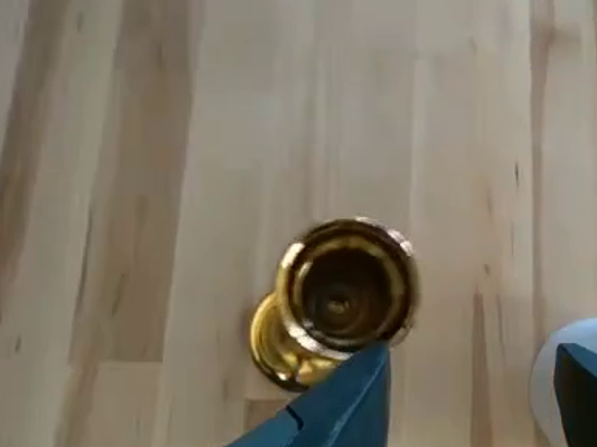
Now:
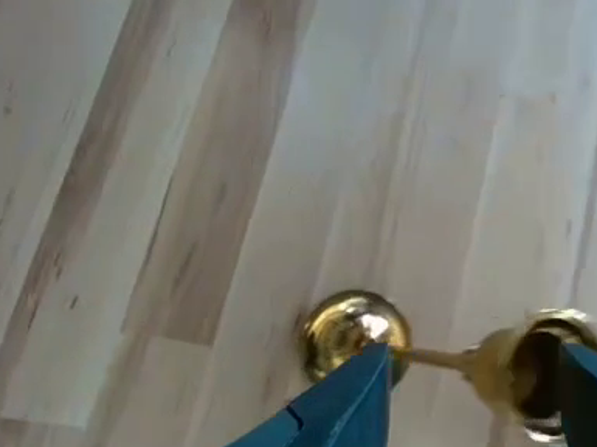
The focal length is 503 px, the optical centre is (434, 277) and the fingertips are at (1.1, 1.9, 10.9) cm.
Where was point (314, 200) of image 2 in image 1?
[238, 200]
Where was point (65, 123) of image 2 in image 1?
out of view
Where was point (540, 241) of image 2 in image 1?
[487, 194]
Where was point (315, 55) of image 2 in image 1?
[215, 68]
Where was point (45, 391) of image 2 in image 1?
[5, 431]
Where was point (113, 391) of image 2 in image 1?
[71, 422]
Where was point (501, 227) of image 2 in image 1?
[441, 187]
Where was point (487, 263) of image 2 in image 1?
[432, 227]
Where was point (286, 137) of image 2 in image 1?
[197, 148]
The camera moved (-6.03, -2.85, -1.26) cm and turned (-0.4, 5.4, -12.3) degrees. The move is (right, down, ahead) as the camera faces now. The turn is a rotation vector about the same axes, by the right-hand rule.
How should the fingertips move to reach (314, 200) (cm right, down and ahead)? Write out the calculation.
Same point in image 1: (238, 200)
Lens distortion: small
With the camera's turn undone = (238, 200) rotated by (0.4, -5.4, 12.3) degrees = (204, 146)
Shift in x = 204 - 314 = -110 px
Pixels from centre = 204 - 434 = -230 px
Depth = (focal length · move right - pixels from centre · move ahead) / shift = (503 · (-6.03) - (-230) · (-1.26)) / (-110) = (-3033.09 - 289.8) / (-110) = -3322.89 / (-110) = 30.2 cm
Right of the camera = (x - centre x) · depth / focal length = (314 - 434) · 30.2 / 503 = -7.2 cm
Down from the camera = (y - centre y) · depth / focal length = (200 - 277) · 30.2 / 503 = -4.6 cm
From the fingertips = (right, down, depth) - fingertips = (-7.2, -4.6, 30.2) - (1.1, 1.9, 10.9) = (-8.3, -6.5, 19.3) cm
Between the fingers? no
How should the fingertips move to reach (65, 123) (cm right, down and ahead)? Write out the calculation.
Same point in image 1: out of view, so can't triangulate
Depth ≈ 24.8 cm
Right of the camera ≈ -18.5 cm
Down from the camera ≈ -7.7 cm
From the fingertips = (right, down, depth) - fingertips = (-18.5, -7.7, 24.8) - (1.1, 1.9, 10.9) = (-19.6, -9.6, 13.9) cm
Between the fingers? no
